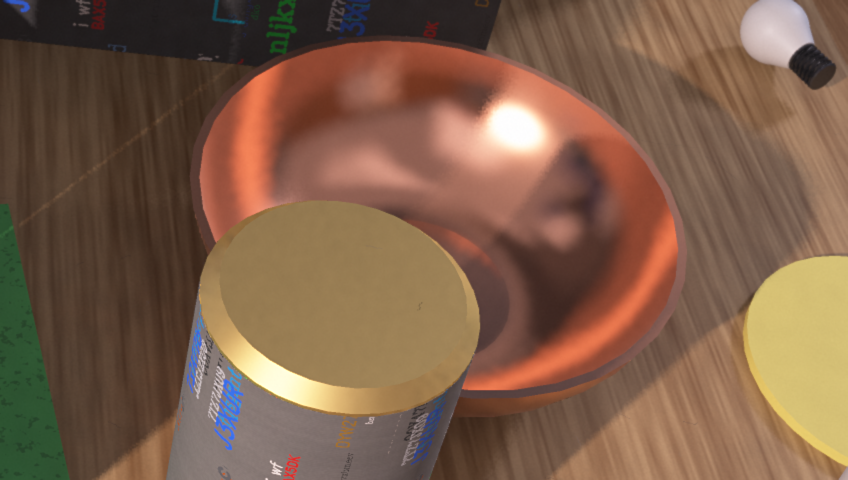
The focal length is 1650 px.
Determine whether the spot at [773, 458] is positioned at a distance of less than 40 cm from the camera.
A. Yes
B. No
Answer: B
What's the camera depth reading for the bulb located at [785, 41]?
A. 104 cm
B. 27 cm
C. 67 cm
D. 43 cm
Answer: C
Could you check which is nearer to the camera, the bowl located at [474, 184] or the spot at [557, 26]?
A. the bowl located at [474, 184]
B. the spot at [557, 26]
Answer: A
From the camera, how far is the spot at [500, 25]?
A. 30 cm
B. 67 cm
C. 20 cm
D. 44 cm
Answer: B
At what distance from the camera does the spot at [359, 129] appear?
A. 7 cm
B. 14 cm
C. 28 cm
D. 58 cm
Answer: D
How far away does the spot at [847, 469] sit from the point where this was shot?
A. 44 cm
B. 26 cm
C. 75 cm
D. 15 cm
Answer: A
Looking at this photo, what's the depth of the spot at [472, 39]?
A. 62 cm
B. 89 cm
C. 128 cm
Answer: A
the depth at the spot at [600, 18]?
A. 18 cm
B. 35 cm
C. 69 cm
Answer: C
